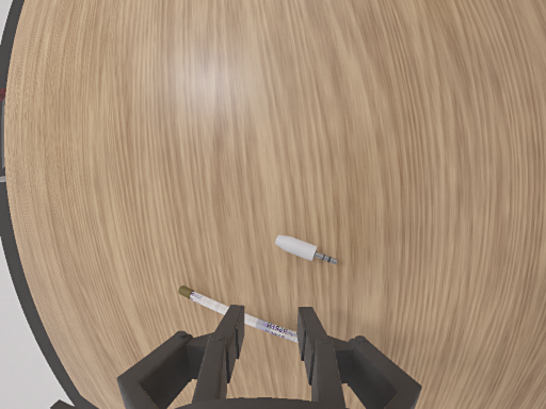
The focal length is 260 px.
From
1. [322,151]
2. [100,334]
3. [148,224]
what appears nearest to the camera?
[322,151]

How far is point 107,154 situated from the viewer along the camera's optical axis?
195mm

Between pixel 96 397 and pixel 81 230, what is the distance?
408 mm

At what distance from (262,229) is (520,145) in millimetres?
172

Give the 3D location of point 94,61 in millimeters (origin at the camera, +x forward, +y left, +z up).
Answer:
(188, 176, 142)

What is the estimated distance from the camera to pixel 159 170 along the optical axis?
0.584ft

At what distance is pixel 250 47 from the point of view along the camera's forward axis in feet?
0.470

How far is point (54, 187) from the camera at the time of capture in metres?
0.236

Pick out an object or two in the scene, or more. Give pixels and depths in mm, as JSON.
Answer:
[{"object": "pencil", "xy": [249, 317], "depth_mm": 168}, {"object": "plug", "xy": [302, 248], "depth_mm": 145}]

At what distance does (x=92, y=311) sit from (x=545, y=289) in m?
0.447

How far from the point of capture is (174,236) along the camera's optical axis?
7.21 inches

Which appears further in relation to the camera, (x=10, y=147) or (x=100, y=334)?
(x=10, y=147)

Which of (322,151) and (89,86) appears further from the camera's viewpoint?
(89,86)

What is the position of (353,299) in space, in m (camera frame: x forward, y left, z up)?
(0.150, -0.050, -0.059)

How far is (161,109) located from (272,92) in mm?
85

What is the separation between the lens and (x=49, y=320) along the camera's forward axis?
32.6 cm

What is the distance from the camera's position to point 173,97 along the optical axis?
0.165m

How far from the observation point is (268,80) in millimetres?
144
